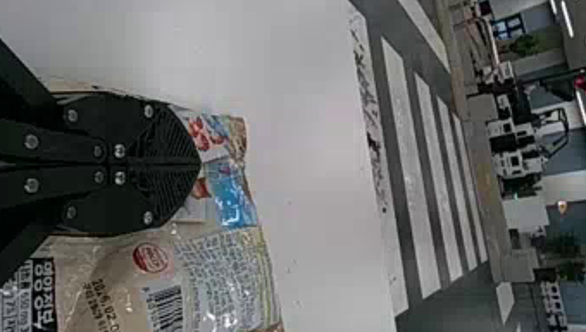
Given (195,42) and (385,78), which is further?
(385,78)

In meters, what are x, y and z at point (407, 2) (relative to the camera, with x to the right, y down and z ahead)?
(1.401, -2.001, 4.463)

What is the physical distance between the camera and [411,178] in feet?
10.450

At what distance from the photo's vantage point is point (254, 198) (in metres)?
0.321

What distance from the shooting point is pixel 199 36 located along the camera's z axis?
12.06 inches

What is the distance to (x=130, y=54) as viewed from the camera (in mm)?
251

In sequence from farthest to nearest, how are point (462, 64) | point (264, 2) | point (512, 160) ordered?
point (512, 160)
point (462, 64)
point (264, 2)

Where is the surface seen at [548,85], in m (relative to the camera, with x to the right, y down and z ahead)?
(3.877, -1.229, 5.431)

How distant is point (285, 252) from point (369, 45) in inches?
115.30

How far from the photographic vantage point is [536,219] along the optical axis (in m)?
7.453

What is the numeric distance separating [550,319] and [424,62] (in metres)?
11.248

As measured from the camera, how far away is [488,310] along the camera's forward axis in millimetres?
4826

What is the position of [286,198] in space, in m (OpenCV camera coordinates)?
(-0.005, 0.031, 0.357)

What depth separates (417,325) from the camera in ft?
8.595

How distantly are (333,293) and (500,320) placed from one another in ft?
20.539

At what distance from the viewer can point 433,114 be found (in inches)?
174.21

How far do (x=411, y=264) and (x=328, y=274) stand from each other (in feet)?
8.517

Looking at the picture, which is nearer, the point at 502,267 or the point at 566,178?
the point at 502,267

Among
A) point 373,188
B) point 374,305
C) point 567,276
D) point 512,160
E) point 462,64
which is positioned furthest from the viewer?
point 567,276

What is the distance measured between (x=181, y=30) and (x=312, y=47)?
0.211m

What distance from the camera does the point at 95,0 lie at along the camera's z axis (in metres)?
0.237

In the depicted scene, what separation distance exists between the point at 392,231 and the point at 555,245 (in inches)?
481.82

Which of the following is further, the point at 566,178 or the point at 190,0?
the point at 566,178
